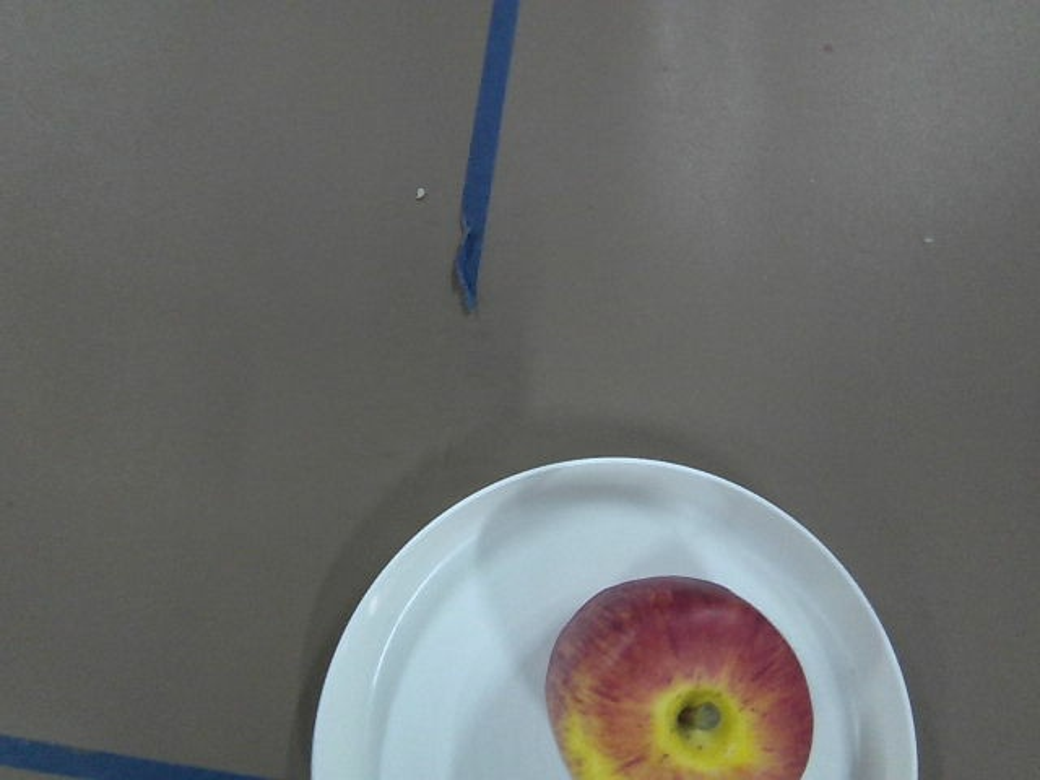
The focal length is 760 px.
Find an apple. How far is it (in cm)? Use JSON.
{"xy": [673, 683], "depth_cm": 19.1}
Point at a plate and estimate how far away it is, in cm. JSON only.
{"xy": [431, 694], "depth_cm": 24.6}
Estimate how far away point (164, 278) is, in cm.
27.0
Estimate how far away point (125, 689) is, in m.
0.255
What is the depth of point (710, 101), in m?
0.276
